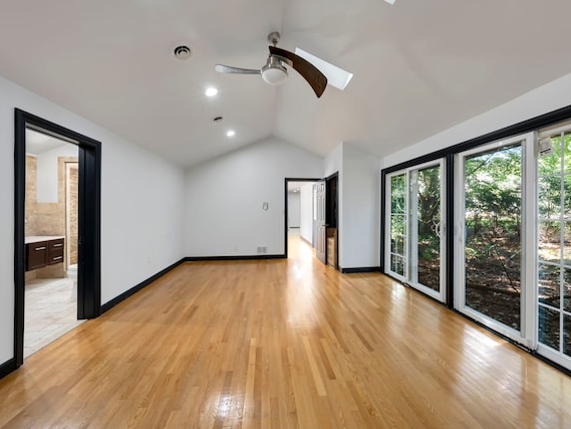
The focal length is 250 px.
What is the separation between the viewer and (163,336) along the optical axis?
2.61 m

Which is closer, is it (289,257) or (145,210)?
(145,210)

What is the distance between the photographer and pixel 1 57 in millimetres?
1796

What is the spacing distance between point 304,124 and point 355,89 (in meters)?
1.81

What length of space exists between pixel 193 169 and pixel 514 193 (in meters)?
6.05

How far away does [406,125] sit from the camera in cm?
362

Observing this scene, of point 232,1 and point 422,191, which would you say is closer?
point 232,1

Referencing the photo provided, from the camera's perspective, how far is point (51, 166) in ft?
15.9

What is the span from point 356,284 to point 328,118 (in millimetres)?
2874

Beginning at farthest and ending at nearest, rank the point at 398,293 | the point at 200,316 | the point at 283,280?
the point at 283,280, the point at 398,293, the point at 200,316

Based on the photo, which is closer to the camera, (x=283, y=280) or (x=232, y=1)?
(x=232, y=1)

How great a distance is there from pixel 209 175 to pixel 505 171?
5652 millimetres

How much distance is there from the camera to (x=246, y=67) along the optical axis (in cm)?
310

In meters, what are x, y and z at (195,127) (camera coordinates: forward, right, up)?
(4.24, -1.50, 1.45)

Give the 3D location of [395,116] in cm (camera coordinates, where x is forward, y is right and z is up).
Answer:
(352, 152, 136)

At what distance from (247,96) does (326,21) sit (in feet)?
5.77

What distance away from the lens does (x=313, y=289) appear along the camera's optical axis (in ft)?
13.6

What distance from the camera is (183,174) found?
6198 millimetres

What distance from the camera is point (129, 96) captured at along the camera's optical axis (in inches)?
111

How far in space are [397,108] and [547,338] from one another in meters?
2.82

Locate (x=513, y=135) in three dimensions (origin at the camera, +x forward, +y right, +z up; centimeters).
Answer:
(248, 222, 77)

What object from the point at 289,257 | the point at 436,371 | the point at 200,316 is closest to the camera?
the point at 436,371

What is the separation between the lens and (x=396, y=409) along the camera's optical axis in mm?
1649
